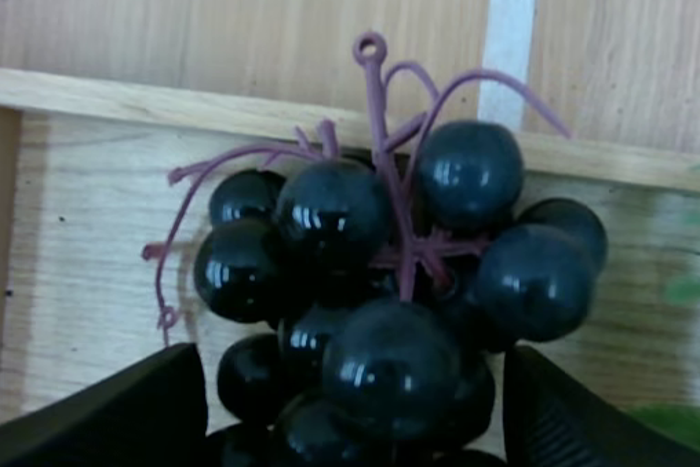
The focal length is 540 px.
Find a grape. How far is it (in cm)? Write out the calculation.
Position in the image: (385, 303)
Edge pixels: (341, 322), (446, 411)
Apparent size = sqrt((446 - 341)^2 + (411 - 322)^2) = 138 px
True size: about 2.1 cm
Depth = focal length * true size / apparent size = 540 * 2.1 / 138 = 8.2 cm
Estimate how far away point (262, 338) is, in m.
0.11
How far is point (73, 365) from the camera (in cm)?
14.0
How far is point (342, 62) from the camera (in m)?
0.14
